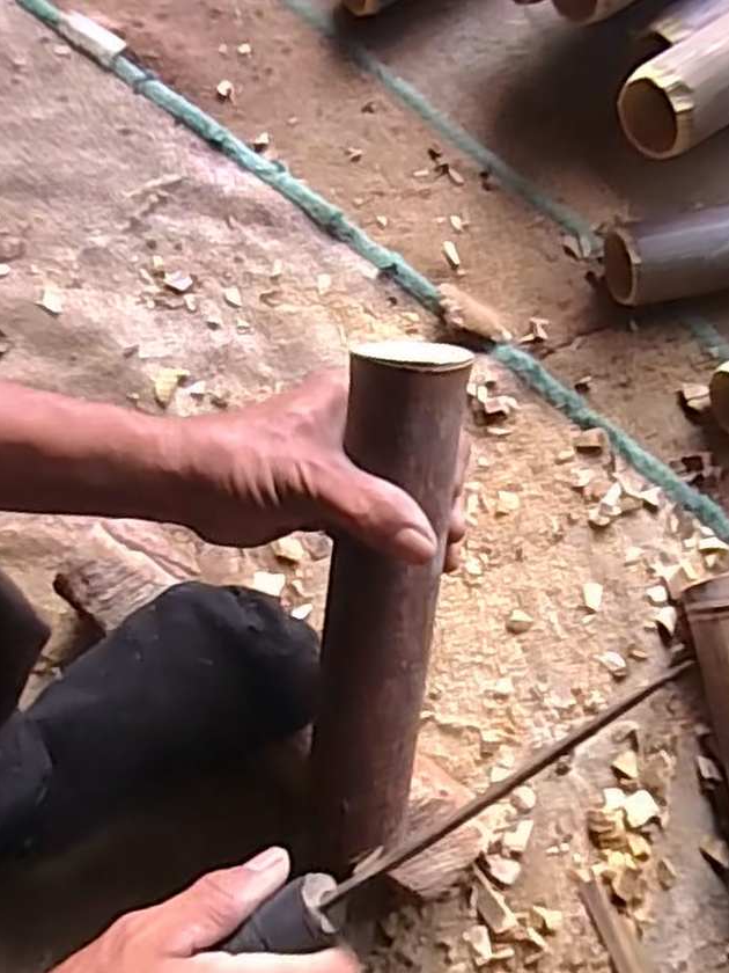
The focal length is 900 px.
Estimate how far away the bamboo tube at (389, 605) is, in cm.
44.6
